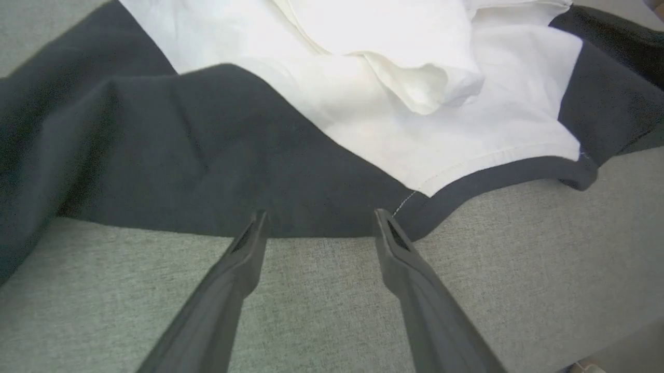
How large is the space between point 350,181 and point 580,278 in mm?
172

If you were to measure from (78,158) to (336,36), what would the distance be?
12.8cm

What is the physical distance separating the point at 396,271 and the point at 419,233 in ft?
0.22

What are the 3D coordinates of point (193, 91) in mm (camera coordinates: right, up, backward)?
(-60, 40, -112)

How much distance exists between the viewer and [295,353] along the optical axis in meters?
0.12

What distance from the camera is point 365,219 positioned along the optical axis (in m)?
0.14

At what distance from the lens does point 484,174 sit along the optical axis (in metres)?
0.15

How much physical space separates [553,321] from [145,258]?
9.37 inches

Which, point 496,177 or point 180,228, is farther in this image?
point 496,177

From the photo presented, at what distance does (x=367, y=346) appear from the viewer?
131mm

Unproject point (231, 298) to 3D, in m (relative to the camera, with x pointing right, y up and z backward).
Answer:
(-0.026, -0.030, -0.066)

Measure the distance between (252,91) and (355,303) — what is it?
11.7 cm

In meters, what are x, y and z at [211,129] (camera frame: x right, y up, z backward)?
(-0.055, 0.024, -0.119)

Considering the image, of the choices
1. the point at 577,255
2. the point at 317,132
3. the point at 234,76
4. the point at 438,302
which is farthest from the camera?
the point at 577,255

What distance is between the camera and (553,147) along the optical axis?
15.6cm

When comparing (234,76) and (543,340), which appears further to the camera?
(543,340)

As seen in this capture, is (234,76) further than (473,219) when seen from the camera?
No

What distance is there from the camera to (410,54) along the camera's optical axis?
4.89 inches

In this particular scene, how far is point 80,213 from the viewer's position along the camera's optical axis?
0.11 m

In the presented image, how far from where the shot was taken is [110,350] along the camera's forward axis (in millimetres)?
109

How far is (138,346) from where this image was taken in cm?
11.1

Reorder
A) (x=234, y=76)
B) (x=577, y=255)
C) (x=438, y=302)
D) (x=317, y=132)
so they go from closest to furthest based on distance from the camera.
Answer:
(x=438, y=302)
(x=234, y=76)
(x=317, y=132)
(x=577, y=255)

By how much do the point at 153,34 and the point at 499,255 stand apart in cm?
22.5
